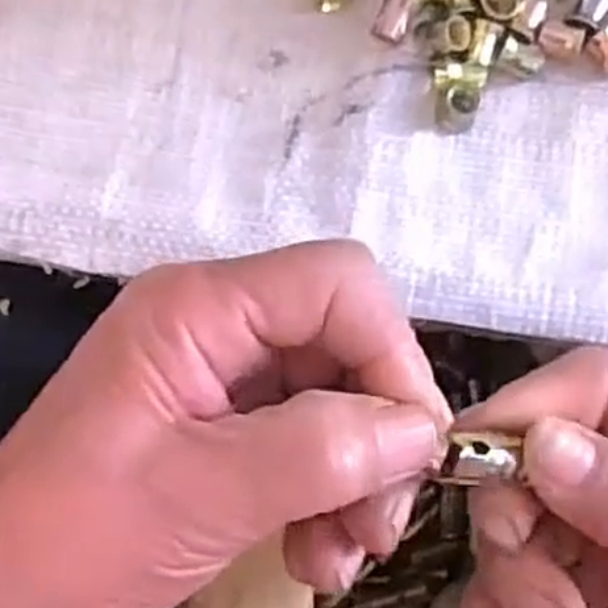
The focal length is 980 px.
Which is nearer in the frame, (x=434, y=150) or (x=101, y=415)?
(x=101, y=415)

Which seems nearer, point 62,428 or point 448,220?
point 62,428

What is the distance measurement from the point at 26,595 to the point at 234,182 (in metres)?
0.12

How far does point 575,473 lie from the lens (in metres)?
0.22

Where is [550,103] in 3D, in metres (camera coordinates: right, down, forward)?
(0.072, -0.059, 0.280)

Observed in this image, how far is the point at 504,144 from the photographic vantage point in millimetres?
279

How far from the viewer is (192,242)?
0.27 m

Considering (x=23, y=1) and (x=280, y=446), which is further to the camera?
(x=23, y=1)

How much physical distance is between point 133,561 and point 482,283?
0.12 metres

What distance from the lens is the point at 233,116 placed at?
0.909 feet

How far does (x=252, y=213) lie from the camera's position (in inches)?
10.65

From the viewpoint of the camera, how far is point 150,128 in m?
0.28

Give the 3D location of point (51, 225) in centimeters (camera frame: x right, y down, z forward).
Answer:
(-6.8, -2.1, 26.7)

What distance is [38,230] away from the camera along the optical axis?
0.27 metres

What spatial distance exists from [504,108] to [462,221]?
37 millimetres

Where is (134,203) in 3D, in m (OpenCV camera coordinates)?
(-0.046, -0.028, 0.270)

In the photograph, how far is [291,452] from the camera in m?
0.20

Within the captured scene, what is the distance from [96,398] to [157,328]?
0.02 metres

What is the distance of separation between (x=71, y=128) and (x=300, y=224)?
0.229 ft

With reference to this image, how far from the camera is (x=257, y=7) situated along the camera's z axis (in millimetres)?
280
